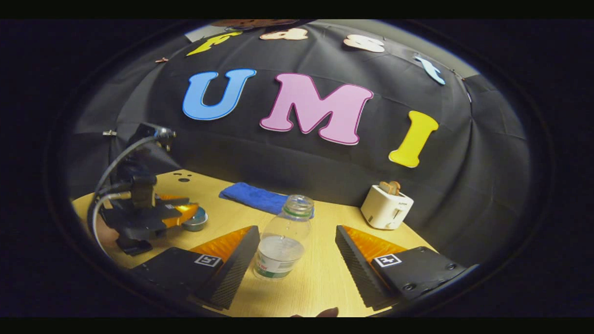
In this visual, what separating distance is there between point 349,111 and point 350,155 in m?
0.20

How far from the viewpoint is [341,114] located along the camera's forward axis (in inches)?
19.94

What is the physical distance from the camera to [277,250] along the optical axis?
156 millimetres

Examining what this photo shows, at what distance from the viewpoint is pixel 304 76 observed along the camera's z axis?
453mm

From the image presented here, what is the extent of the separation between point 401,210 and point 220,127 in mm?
836

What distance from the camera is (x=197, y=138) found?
572 mm

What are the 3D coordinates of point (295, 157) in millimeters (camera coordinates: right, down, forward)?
(-8, -46, 597)

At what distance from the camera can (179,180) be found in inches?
20.28

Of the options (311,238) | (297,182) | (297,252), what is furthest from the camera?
(297,182)

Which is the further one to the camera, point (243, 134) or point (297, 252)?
point (243, 134)

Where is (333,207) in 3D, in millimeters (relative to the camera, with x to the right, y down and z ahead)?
(165, 205, 628)

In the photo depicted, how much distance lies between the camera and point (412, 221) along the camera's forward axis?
0.66 metres

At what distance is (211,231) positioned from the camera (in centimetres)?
28.8

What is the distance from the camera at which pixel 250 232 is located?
0.12 meters

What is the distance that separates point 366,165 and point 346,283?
20.44 inches

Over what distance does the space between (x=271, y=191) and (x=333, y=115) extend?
46.1 centimetres

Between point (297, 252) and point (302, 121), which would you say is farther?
point (302, 121)
